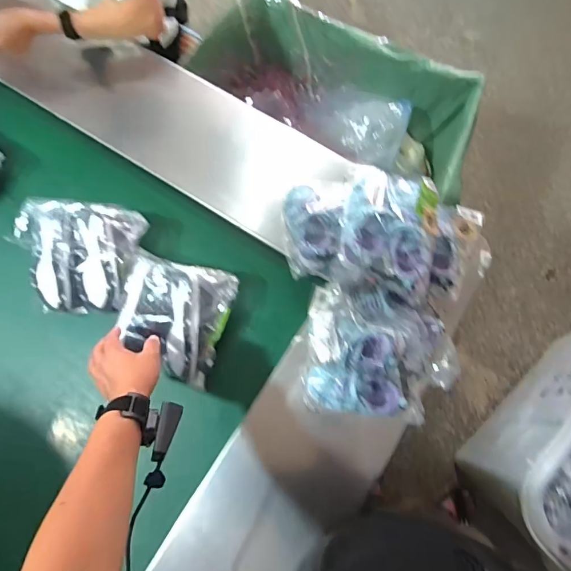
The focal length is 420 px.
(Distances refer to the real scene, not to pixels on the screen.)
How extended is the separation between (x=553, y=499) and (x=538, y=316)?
2.966ft

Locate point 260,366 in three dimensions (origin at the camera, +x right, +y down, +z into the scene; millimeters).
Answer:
(-44, 151, 810)

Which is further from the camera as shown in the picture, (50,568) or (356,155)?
(356,155)

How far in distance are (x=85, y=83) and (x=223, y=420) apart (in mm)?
849

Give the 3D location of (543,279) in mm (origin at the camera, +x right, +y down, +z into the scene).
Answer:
(988, -24, 1517)

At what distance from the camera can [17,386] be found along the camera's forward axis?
2.713 feet

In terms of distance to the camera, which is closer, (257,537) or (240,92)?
(257,537)

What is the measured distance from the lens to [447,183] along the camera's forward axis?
0.946m

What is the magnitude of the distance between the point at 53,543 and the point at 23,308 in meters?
0.562

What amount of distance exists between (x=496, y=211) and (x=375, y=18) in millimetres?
1019

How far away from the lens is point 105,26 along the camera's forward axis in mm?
884

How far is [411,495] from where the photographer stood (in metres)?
1.385

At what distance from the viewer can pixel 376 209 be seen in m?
0.676

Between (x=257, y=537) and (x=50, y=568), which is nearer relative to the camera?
(x=50, y=568)

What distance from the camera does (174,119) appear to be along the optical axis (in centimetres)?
107.5

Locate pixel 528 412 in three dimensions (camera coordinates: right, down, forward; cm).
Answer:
(69.0, 35.9, 114.5)

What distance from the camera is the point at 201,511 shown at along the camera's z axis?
28.81 inches

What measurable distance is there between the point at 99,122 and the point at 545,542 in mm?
1320

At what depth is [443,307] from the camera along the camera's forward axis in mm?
774

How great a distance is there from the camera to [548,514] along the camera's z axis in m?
0.747

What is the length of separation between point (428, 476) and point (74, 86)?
1.512 meters

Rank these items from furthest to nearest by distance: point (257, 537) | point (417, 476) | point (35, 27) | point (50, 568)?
1. point (417, 476)
2. point (35, 27)
3. point (257, 537)
4. point (50, 568)

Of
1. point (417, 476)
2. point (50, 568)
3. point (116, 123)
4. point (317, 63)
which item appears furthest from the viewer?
point (417, 476)
